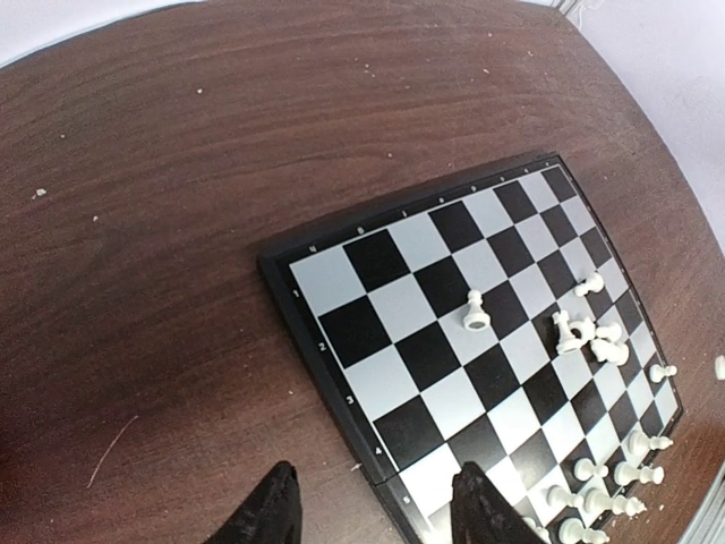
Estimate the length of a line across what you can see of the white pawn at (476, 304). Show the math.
Real size ≈ 2.4 cm
Endpoints: (476, 290), (476, 330)
Size in pixels = 330 − 290 = 40 px
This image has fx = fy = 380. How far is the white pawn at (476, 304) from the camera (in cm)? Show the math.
Distance from the camera = focal length × real size ÷ size in pixels = 380 × 2.4 ÷ 40 = 22.8 cm
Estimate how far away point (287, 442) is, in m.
0.193
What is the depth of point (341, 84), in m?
0.283
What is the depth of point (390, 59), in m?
0.310
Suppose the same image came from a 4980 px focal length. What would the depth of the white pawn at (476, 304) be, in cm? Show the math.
Distance from the camera = focal length × real size ÷ size in pixels = 4980 × 2.4 ÷ 40 = 298.8 cm
